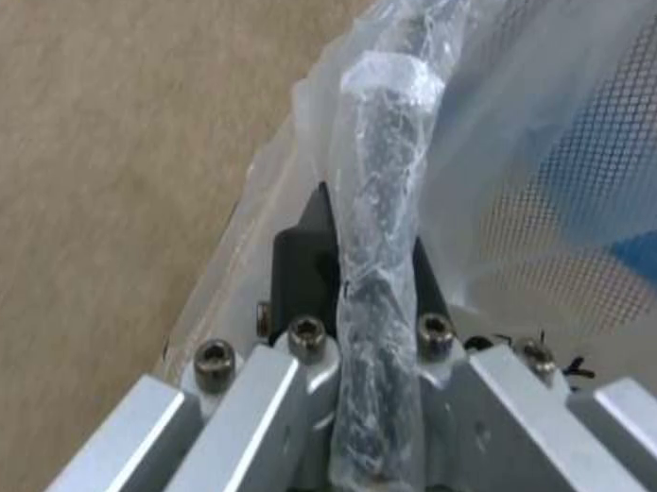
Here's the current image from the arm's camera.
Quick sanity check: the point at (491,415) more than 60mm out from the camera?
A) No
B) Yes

B

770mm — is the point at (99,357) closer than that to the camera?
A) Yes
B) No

A

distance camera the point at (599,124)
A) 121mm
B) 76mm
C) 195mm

C

